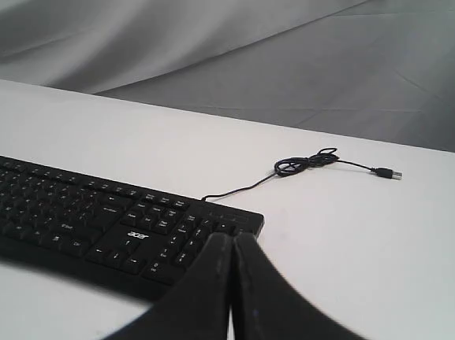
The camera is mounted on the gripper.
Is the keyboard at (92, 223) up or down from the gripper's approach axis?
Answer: down
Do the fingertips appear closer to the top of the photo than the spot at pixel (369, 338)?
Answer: yes
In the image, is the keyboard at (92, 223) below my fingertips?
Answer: no
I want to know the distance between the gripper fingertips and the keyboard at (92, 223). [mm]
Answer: roughly 317 millimetres
